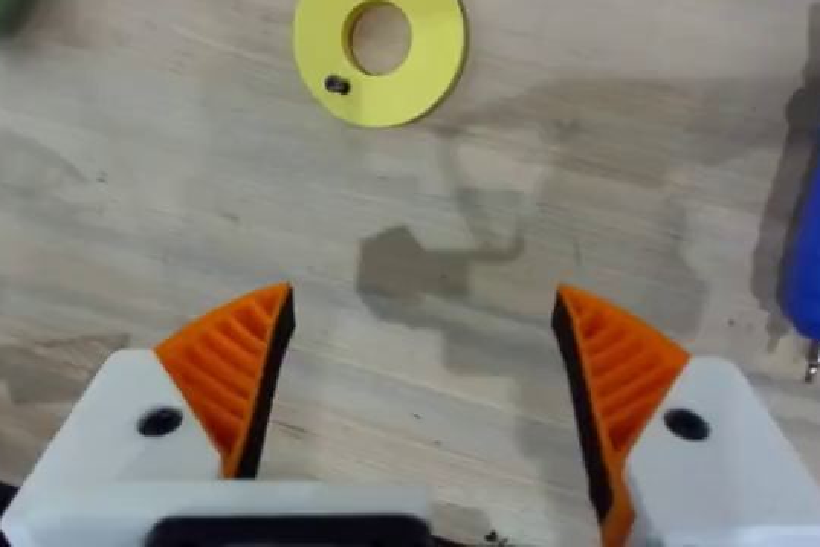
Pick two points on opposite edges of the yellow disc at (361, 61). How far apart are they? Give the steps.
Actual size ≈ 8.7 cm
Endpoints: (297, 61), (461, 61)
Apparent size = 461 − 297 = 164 px
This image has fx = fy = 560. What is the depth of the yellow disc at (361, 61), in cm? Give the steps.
Distance = focal length × actual size ÷ apparent size = 560 × 8.7 ÷ 164 = 29.7 cm
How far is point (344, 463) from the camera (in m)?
0.37
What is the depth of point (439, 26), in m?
0.28
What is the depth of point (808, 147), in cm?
28.4
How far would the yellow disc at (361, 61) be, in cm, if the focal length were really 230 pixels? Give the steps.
Distance = focal length × actual size ÷ apparent size = 230 × 8.7 ÷ 164 = 12.2 cm
